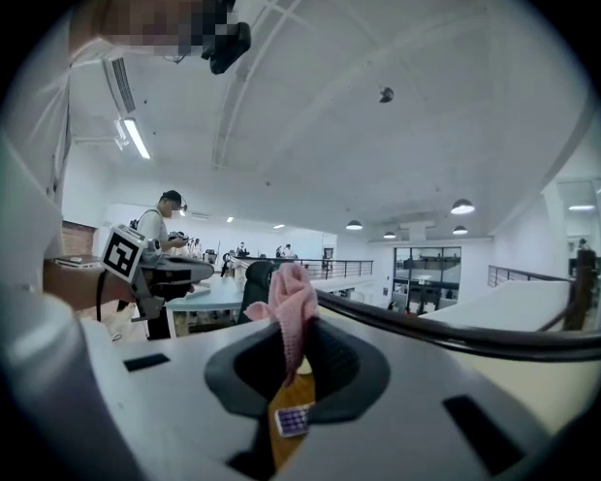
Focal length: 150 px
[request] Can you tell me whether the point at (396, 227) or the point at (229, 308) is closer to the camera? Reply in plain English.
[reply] The point at (229, 308), I think.
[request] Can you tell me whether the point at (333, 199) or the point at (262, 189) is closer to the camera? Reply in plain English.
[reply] The point at (262, 189), I think.
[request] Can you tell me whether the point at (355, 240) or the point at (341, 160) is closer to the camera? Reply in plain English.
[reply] The point at (341, 160), I think.
